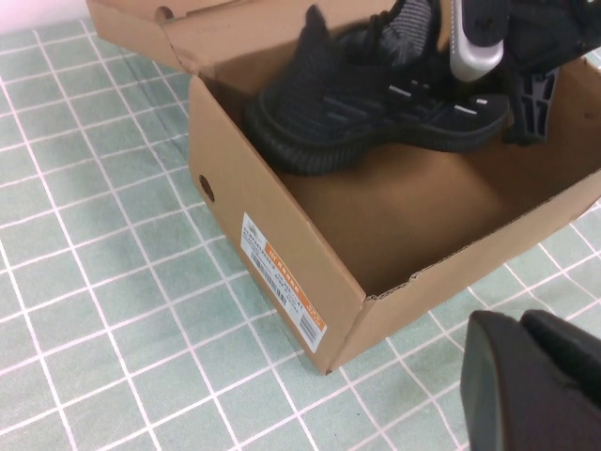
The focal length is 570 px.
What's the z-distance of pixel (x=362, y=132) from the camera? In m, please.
0.388 m
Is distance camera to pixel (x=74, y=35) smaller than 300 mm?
nope
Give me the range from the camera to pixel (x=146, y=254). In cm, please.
46.0 cm
